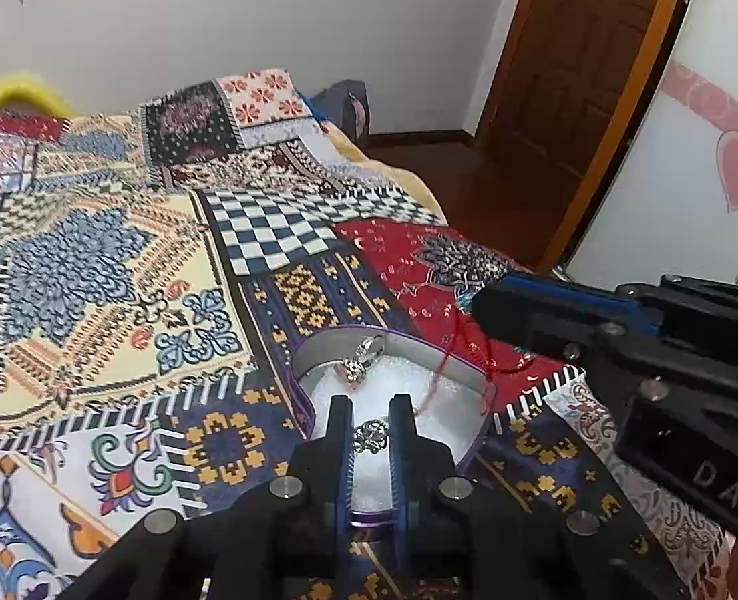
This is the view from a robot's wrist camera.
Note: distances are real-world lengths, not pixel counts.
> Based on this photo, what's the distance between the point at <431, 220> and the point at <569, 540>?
roughly 39.1 centimeters
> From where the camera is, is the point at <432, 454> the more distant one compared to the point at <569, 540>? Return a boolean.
true
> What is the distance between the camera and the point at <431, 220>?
roughly 42.8 centimeters
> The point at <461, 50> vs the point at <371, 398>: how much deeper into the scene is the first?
roughly 148.5 centimeters
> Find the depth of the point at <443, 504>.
roughly 7.3 centimeters
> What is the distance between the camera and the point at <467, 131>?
roughly 208.3 centimeters
